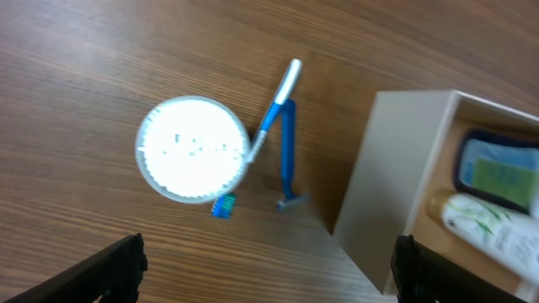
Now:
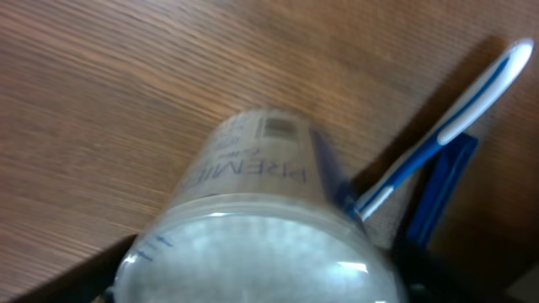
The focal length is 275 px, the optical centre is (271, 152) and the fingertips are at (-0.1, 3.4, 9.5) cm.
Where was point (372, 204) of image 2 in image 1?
[256, 142]
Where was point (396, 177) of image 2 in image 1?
[263, 124]
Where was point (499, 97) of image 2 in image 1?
[295, 81]
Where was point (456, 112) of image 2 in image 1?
[280, 88]
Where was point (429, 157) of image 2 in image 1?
[276, 111]
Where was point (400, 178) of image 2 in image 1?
[265, 124]
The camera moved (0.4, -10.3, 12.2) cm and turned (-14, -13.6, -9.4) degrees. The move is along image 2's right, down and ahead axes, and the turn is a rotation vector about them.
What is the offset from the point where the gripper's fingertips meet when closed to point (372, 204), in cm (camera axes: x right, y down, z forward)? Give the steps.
Match in image 1: (256, 142)
Lens distortion: small
Without the rotation = (256, 142) rotated by (14, 13.6, 9.4) degrees = (330, 75)
Disparity in y = 75 − 204 = -129 px
Pixels from centre = 75 − 152 = -77 px
Depth = (focal length × move down − pixels from centre × move ahead) / disparity = (275 × (-10.3) − (-77) × 12.2) / (-129) = (-2832.5 − (-939.4)) / (-129) = -1893.1 / (-129) = 14.7 cm
Right of the camera = (x − centre x) × depth / focal length = (372 − 271) × 14.7 / 275 = 5.4 cm
Down from the camera = (y − centre y) × depth / focal length = (204 − 152) × 14.7 / 275 = 2.8 cm
Offset = (right, down, depth) − fingertips = (5.4, 2.8, 14.7) − (-0.1, 3.4, 9.5) = (5.5, -0.6, 5.2) cm
Between the fingers? no
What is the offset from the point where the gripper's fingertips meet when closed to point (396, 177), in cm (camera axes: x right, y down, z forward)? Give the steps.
Match in image 1: (263, 124)
Lens distortion: small
Without the rotation = (263, 124) rotated by (14, 13.6, 9.4) degrees = (342, 56)
Disparity in y = 56 − 177 = -121 px
Pixels from centre = 56 − 152 = -96 px
Depth = (focal length × move down − pixels from centre × move ahead) / disparity = (275 × (-10.3) − (-96) × 12.2) / (-121) = (-2832.5 − (-1171.2)) / (-121) = -1661.3 / (-121) = 13.7 cm
Right of the camera = (x − centre x) × depth / focal length = (396 − 271) × 13.7 / 275 = 6.2 cm
Down from the camera = (y − centre y) × depth / focal length = (177 − 152) × 13.7 / 275 = 1.2 cm
Offset = (right, down, depth) − fingertips = (6.2, 1.2, 13.7) − (-0.1, 3.4, 9.5) = (6.3, -2.2, 4.2) cm
Between the fingers? no
